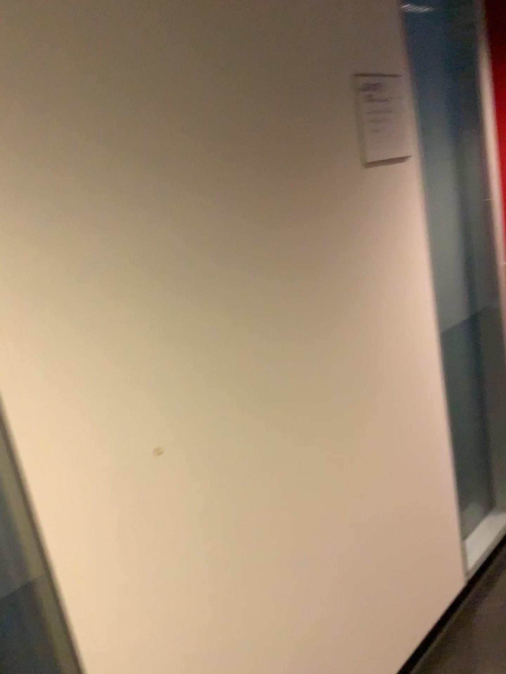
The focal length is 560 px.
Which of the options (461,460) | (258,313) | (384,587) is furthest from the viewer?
(461,460)

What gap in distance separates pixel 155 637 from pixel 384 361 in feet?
2.79

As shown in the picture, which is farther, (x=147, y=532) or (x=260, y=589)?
(x=260, y=589)

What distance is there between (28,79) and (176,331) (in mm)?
464

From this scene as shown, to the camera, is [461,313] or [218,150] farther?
[461,313]

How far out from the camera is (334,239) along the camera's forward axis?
1.32 metres

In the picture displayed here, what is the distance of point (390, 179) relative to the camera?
4.83ft

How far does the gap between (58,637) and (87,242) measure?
36.8 inches

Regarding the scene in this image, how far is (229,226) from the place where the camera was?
1101 millimetres

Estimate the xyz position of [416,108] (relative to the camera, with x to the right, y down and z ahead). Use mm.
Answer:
(459, -619, 1565)

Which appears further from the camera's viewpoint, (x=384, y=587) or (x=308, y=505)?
(x=384, y=587)

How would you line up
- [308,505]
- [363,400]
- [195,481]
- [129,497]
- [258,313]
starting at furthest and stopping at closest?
1. [363,400]
2. [308,505]
3. [258,313]
4. [195,481]
5. [129,497]

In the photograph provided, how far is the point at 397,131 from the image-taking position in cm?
149

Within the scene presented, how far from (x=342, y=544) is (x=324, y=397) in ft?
1.27

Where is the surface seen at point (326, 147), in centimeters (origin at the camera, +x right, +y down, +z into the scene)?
(17, -42, 129)

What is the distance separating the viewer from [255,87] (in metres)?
1.13

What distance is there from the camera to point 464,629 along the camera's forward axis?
5.97 ft

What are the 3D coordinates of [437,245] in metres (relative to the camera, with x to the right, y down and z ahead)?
(0.59, -0.27, 1.79)

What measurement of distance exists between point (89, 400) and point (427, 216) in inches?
47.4

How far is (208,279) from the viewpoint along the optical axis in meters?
1.07

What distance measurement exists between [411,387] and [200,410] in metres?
0.75

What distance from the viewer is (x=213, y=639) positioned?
1.11 meters

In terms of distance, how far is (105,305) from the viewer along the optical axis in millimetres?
922
